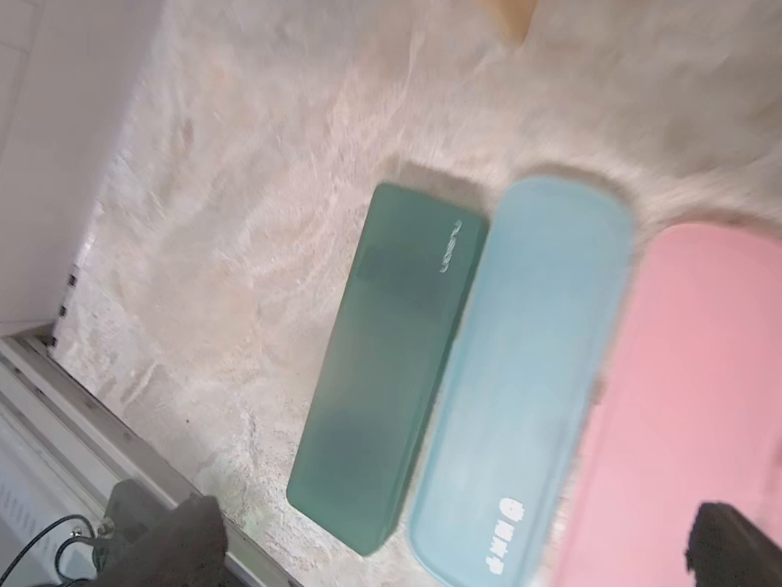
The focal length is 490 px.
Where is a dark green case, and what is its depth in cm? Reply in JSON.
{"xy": [419, 242], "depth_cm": 31.2}
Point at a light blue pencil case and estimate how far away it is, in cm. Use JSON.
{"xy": [551, 279], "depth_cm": 28.0}
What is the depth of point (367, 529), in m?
0.308
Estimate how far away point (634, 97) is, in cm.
26.7
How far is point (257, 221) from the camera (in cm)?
37.1
